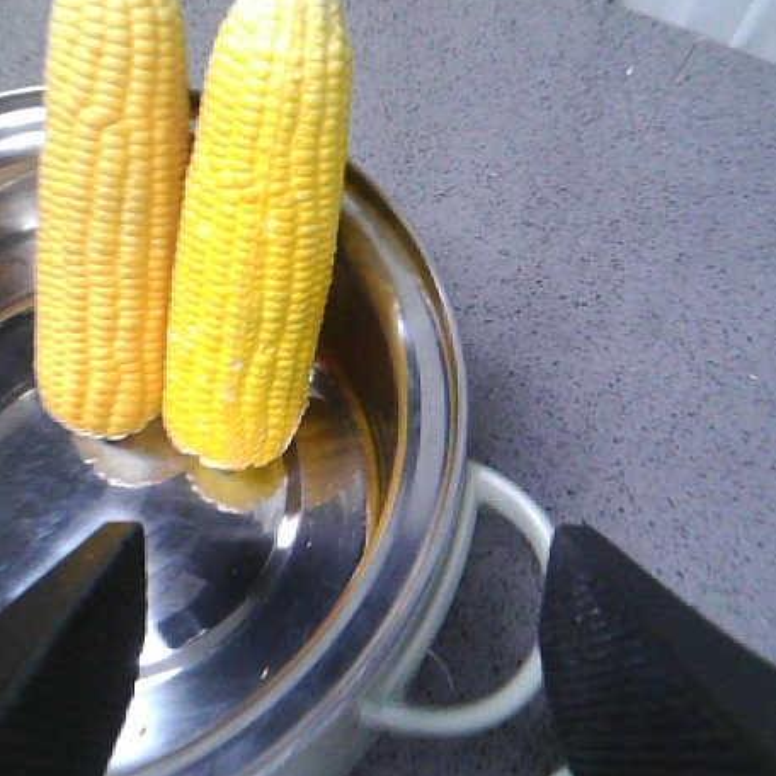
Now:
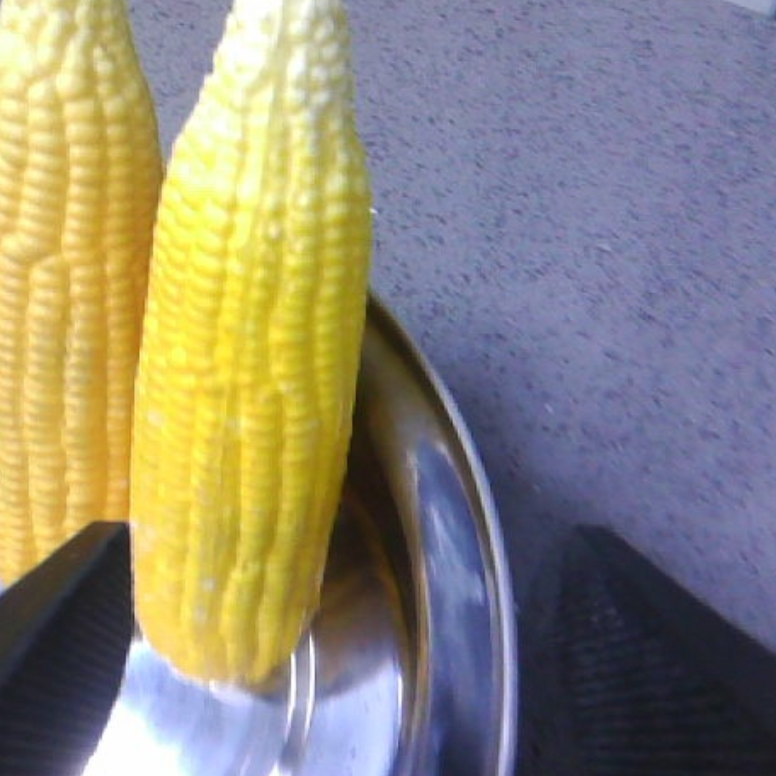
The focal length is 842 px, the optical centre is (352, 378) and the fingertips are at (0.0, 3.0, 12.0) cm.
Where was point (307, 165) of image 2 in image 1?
[318, 31]
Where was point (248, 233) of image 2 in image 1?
[281, 77]
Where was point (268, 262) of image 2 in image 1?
[293, 98]
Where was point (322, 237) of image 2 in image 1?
[326, 83]
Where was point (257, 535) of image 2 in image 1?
[275, 321]
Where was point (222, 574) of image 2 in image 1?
[247, 358]
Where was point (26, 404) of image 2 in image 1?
[92, 242]
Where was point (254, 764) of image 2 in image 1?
[267, 522]
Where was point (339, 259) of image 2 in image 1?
[336, 101]
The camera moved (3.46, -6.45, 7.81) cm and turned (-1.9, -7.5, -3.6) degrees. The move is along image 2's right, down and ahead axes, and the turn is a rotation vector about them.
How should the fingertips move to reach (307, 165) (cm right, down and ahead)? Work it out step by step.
Same point in image 1: (318, 31)
Lens distortion: small
Without the rotation = (318, 31) rotated by (1.9, 7.5, 3.6) degrees = (452, -2)
Disparity in y = -2 - 165 = -167 px
Pixels from centre = -2 - 378 = -380 px
Depth = (focal length × move down - pixels from centre × move ahead) / disparity = (842 × (-6.45) - (-380) × 7.81) / (-167) = (-5430.9 - (-2967.8)) / (-167) = -2463.1 / (-167) = 14.7 cm
Right of the camera = (x - centre x) × depth / focal length = (307 - 352) × 14.7 / 842 = -0.8 cm
Down from the camera = (y - centre y) × depth / focal length = (165 - 378) × 14.7 / 842 = -3.7 cm
From the fingertips = (right, down, depth) - fingertips = (-0.8, -3.7, 14.7) - (0.0, 3.0, 12.0) = (-0.8, -6.7, 2.7) cm
Between the fingers? no
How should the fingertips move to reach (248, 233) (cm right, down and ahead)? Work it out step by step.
Same point in image 1: (281, 77)
Lens distortion: small
Without the rotation = (281, 77) rotated by (1.9, 7.5, 3.6) degrees = (411, 45)
Disparity in y = 45 - 233 = -188 px
Pixels from centre = 45 - 378 = -333 px
Depth = (focal length × move down - pixels from centre × move ahead) / disparity = (842 × (-6.45) - (-333) × 7.81) / (-188) = (-5430.9 - (-2600.73)) / (-188) = -2830.17 / (-188) = 15.1 cm
Right of the camera = (x - centre x) × depth / focal length = (248 - 352) × 15.1 / 842 = -1.9 cm
Down from the camera = (y - centre y) × depth / focal length = (233 - 378) × 15.1 / 842 = -2.6 cm
From the fingertips = (right, down, depth) - fingertips = (-1.9, -2.6, 15.1) - (0.0, 3.0, 12.0) = (-1.9, -5.6, 3.1) cm
Between the fingers? no
